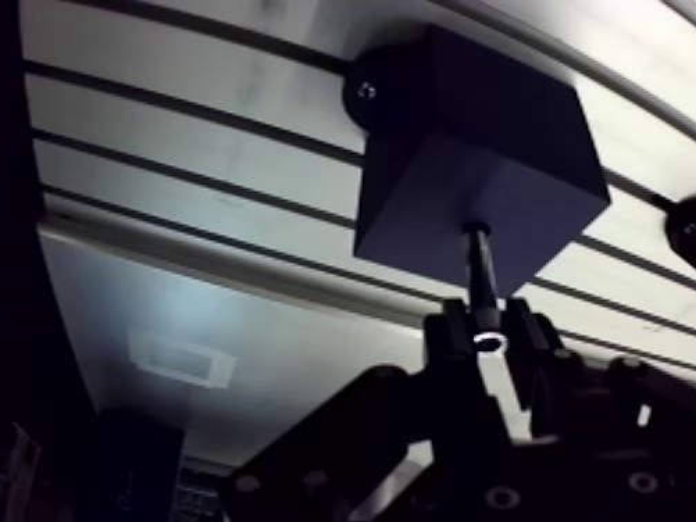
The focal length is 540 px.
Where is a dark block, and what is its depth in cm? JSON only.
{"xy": [489, 160], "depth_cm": 17.1}
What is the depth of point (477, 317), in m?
0.169
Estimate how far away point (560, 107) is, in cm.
20.5
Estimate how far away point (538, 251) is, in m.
0.207
